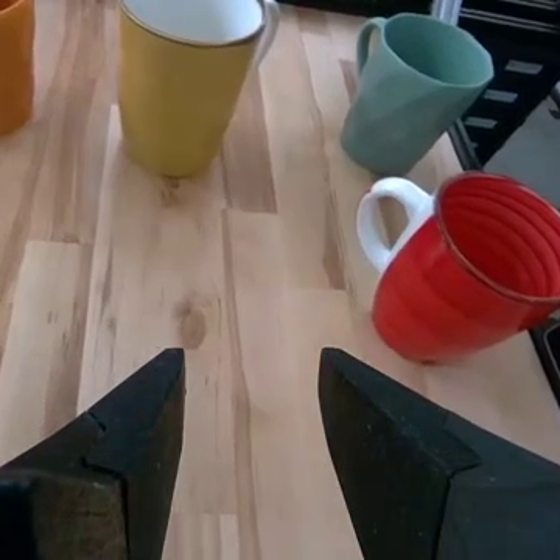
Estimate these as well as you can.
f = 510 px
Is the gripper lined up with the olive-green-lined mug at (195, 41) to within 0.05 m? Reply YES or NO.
NO
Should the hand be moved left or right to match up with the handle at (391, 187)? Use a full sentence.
The handle at (391, 187) lies to the gripper's right.
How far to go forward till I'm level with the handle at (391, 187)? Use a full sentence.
The fingertips would come level with the handle at (391, 187) after a forward move of 0.204 m.
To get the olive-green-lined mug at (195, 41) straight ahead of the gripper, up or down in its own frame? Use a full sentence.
For pointing at the olive-green-lined mug at (195, 41), the required vertical shift in the gripper's own frame is up.
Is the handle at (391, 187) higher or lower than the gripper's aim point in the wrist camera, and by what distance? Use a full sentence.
To line the gripper up with the handle at (391, 187) in its own frame, it must move 0.008 m up.
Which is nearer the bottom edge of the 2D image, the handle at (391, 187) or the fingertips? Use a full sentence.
The fingertips are nearer the bottom of the 2D image than the handle at (391, 187).
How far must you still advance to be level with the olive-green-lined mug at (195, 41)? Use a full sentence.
The axial distance from the jaws to the olive-green-lined mug at (195, 41) is 0.219 m.
